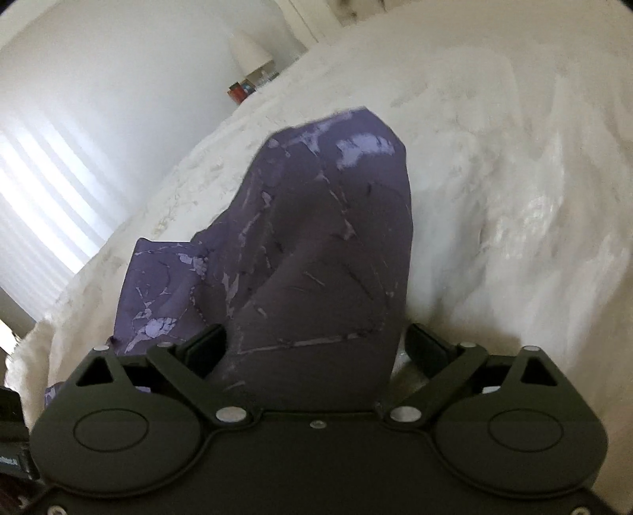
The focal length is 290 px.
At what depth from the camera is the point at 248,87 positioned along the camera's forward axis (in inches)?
56.53

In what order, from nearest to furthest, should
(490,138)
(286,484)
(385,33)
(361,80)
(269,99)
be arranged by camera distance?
(286,484)
(490,138)
(361,80)
(385,33)
(269,99)

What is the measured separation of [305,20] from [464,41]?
111.3 cm

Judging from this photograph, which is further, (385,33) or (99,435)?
(385,33)

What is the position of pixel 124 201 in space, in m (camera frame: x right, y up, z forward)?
(-1.068, 0.352, 1.321)

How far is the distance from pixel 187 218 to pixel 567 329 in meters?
0.496

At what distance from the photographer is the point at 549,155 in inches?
5.52

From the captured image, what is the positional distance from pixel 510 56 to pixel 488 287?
0.341 meters

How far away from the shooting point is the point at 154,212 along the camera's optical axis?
25.35 inches

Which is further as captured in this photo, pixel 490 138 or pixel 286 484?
pixel 490 138

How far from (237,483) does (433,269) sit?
13.4 cm

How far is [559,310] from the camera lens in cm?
9.3

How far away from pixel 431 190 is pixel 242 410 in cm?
17.6

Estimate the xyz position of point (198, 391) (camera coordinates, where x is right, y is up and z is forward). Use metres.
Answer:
(-0.032, -0.032, 0.068)

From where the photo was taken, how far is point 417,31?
1.643ft

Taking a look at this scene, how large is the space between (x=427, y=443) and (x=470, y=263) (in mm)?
108

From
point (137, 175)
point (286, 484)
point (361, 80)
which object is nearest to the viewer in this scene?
point (286, 484)

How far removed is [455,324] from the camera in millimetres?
122

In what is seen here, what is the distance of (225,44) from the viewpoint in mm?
1426

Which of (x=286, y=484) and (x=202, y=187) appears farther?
(x=202, y=187)

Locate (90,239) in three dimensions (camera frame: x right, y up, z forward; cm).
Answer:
(-123.7, 14.4, 123.4)

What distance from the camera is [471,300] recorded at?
0.406 ft

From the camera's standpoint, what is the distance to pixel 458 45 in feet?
1.143
